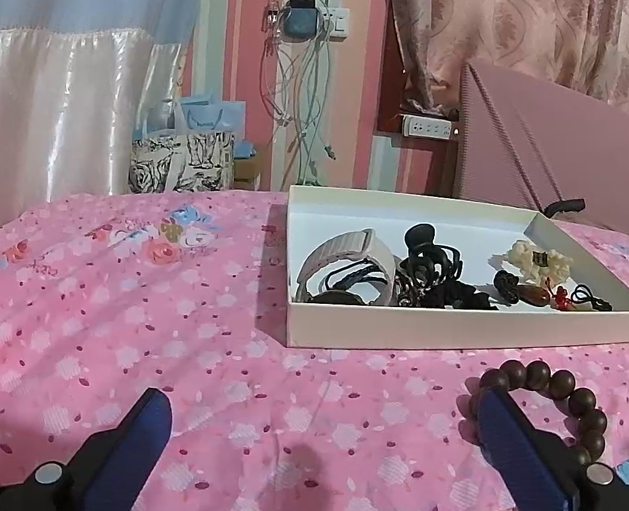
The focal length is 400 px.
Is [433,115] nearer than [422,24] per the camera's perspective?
No

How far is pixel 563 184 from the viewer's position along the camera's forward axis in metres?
1.075

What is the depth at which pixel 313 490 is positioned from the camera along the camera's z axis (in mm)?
154

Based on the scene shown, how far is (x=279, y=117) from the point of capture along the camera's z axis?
108.2cm

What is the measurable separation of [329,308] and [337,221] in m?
0.218

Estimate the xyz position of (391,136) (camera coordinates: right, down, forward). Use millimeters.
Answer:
(225, -355, 1124)

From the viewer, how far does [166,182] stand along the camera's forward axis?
2.181 ft

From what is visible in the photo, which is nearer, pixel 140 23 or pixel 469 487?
pixel 469 487

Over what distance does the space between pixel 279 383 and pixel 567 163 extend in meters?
1.237

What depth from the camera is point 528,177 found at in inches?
41.63

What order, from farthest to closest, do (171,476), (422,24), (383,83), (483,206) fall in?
(383,83) > (422,24) > (483,206) > (171,476)

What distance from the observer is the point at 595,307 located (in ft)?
0.952

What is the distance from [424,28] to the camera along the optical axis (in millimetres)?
928

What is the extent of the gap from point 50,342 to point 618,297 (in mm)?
481

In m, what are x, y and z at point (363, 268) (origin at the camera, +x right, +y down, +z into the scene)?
(0.041, 0.011, 0.329)

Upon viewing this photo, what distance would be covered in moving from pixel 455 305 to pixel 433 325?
66 mm

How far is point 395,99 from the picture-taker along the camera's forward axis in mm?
1075

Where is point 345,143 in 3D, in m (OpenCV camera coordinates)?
(0.090, -0.328, 1.125)

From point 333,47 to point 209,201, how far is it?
78.7 cm

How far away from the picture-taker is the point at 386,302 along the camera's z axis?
9.60 inches

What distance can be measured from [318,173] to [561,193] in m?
0.778

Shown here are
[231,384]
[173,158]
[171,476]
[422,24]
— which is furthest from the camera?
[422,24]

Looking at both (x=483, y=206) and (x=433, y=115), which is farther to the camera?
(x=433, y=115)
